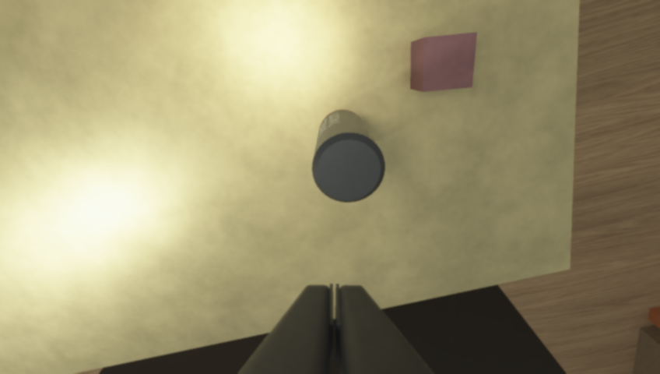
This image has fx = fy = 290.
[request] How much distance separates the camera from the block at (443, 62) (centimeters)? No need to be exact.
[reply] About 26 centimeters.
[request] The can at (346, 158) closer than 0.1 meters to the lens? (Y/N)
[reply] N.
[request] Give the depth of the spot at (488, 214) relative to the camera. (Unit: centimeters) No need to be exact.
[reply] Maybe 37 centimeters.
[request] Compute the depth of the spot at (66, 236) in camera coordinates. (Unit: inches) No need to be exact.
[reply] Approximately 15 inches.
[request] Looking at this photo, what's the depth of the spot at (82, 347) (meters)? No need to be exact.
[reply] About 0.46 meters from the camera.
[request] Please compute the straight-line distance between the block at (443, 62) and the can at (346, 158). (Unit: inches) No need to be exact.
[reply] The distance is about 6 inches.
